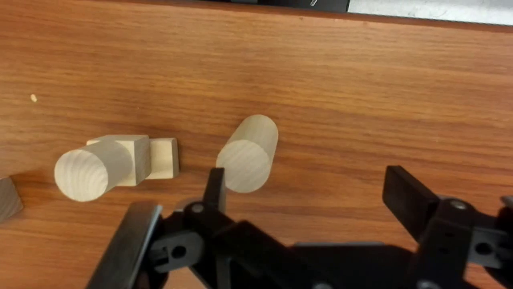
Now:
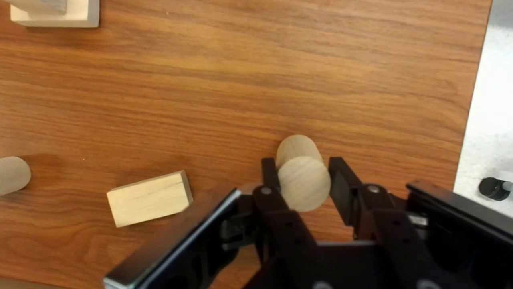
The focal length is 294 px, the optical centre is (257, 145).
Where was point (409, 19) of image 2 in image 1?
[484, 149]
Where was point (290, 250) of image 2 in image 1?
on the gripper
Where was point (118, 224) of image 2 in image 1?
out of view
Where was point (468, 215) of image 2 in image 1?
on the gripper
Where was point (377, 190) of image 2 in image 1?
on the gripper
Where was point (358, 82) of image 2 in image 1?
hidden
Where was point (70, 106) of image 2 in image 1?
hidden
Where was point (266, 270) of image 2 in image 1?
on the gripper
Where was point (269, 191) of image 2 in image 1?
on the gripper
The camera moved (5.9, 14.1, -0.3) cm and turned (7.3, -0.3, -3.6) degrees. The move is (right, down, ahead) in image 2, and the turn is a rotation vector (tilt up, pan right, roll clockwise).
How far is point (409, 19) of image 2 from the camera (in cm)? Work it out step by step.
Match in image 1: (484, 149)
Lens distortion: small
Corrected for the turn = (484, 149) rotated by (-7.3, 0.3, 3.6) degrees = (488, 201)
Parallax in y = 201 - 19 = 182 px
Pixels from centre = 201 - 145 = 56 px
Depth = (focal length * move down - pixels from centre * move ahead) / parallax = (294 * 14.1 - 56 * (-0.3)) / 182 = (4145.4 - (-16.8)) / 182 = 4162.2 / 182 = 22.9 cm
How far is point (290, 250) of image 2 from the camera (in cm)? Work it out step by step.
Match in image 1: it moves with the camera, so can't triangulate
Depth by eye ≈ 8.5 cm
